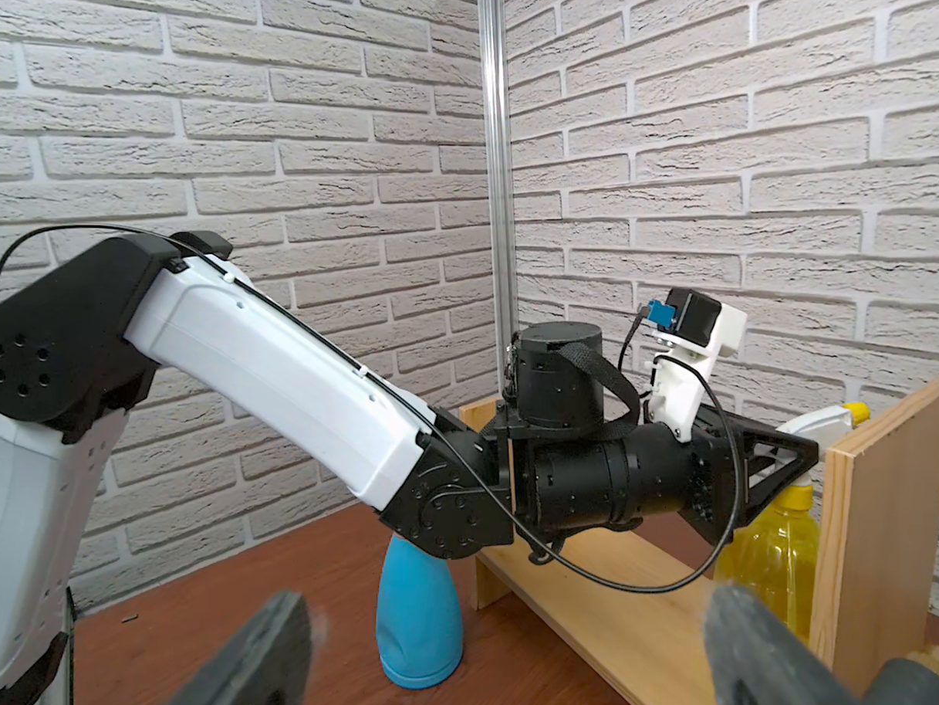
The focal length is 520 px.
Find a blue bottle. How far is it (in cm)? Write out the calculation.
Location: (417, 622)
Opposite edges: (376, 612), (461, 612)
Span in the image = 461 - 376 = 85 px
Real span: about 8.0 cm
Depth = focal length * real span / span in the image = 520 * 8.0 / 85 = 48.9 cm
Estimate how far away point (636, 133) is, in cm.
79.6
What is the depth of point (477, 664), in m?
0.519
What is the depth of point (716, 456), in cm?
33.3
